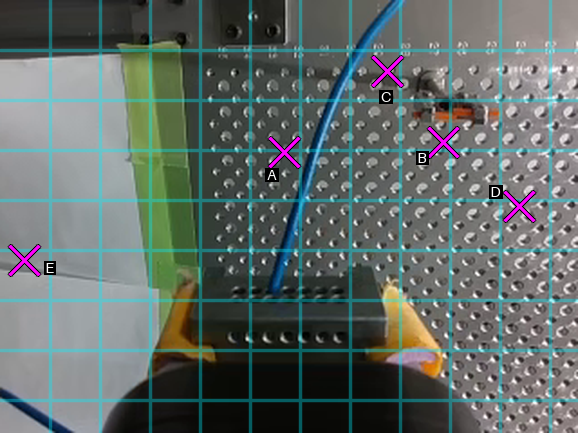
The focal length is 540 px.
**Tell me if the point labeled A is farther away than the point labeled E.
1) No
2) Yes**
1

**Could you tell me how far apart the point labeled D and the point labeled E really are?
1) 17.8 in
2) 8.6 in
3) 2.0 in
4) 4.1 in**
1

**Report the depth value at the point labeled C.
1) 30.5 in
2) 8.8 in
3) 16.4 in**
3

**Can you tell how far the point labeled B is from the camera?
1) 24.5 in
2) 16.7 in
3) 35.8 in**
2

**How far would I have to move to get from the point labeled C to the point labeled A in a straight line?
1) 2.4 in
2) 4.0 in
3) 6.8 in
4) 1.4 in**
2

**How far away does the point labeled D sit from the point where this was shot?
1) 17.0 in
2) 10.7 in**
1

